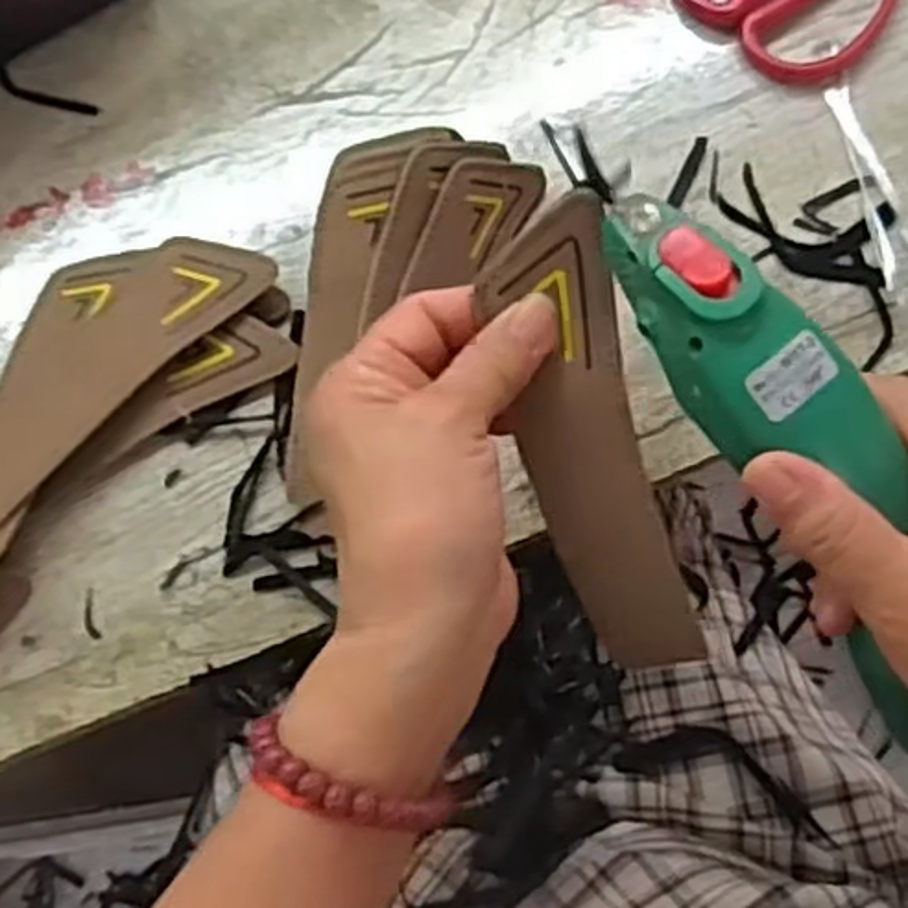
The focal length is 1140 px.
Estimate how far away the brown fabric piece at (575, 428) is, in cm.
36.1
